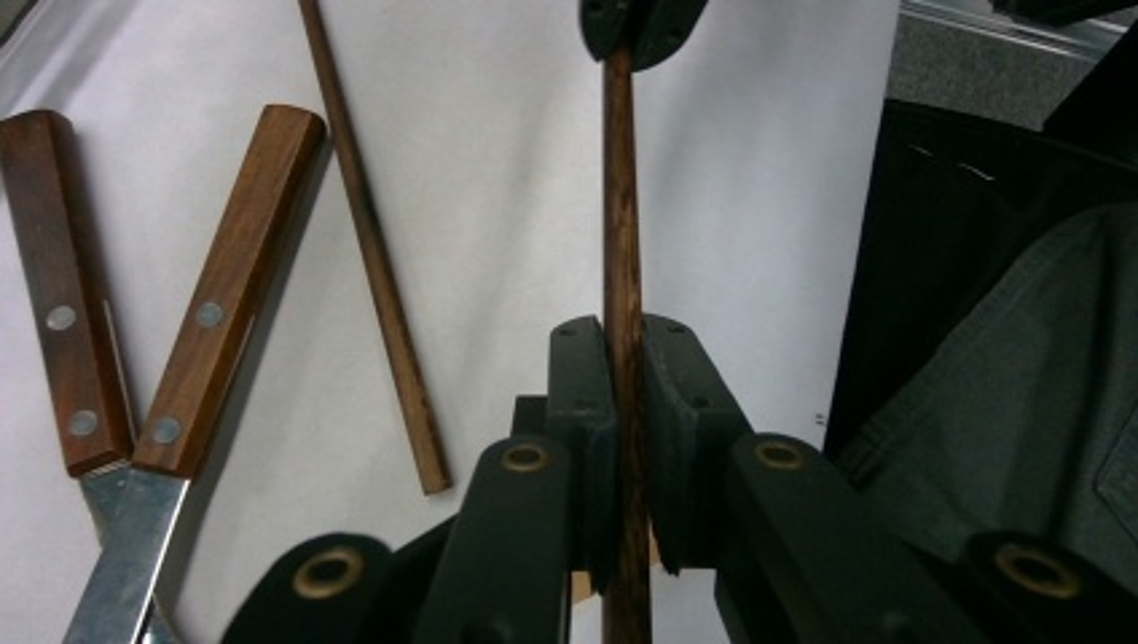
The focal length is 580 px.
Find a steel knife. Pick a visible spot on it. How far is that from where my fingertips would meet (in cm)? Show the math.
Where the fingertips would meet: pixel (618, 360), depth ≈ 11.4 cm
Steel knife: pixel (175, 436), depth ≈ 13.0 cm
Ahead = object depth − fingertip depth = 13.0 − 11.4 = 1.6 cm
Right of the fingertips ≈ -9.8 cm
Down from the fingertips ≈ 1.8 cm
Straight-line distance = √(ahead² + right² + down²) = √(1.6² + (-9.8)² + 1.8²) = 10.1 cm
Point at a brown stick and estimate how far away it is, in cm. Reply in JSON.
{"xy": [366, 213], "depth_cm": 15.8}
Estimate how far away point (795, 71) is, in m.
0.18
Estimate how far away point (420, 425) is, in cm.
14.1
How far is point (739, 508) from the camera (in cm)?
6.6
